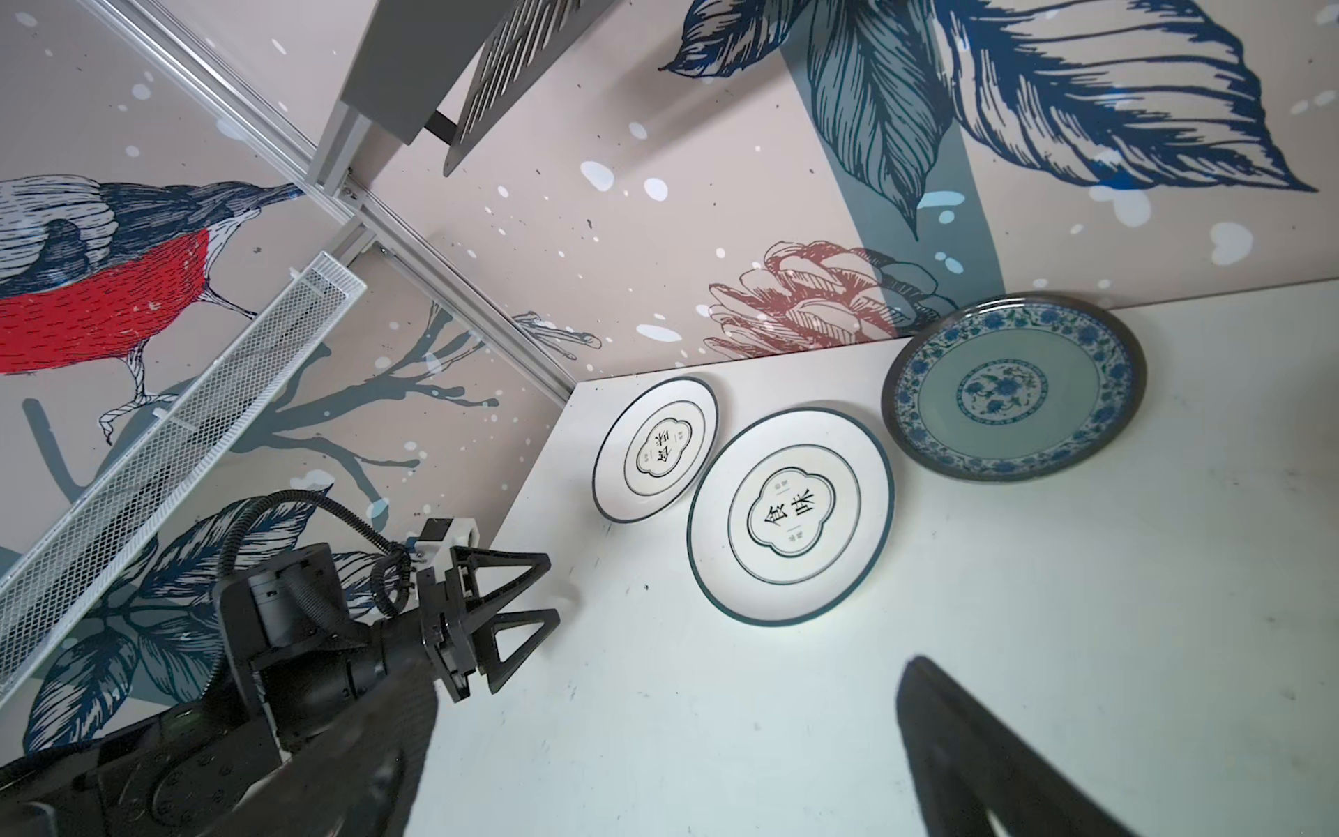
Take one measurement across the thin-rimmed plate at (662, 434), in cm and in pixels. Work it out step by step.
Real span: about 18.2 cm
Opposite edges: (607, 517), (703, 382)
Apparent span = sqrt((703 - 607)^2 + (517 - 382)^2) = 166 px
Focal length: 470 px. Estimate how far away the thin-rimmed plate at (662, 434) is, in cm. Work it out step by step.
Depth = focal length * real span / apparent span = 470 * 18.2 / 166 = 51.5 cm
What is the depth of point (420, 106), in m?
0.24
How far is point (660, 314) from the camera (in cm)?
57.6
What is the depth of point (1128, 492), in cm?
26.5
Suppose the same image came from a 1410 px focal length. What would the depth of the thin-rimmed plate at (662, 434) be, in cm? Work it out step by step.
Depth = focal length * real span / apparent span = 1410 * 18.2 / 166 = 154.6 cm
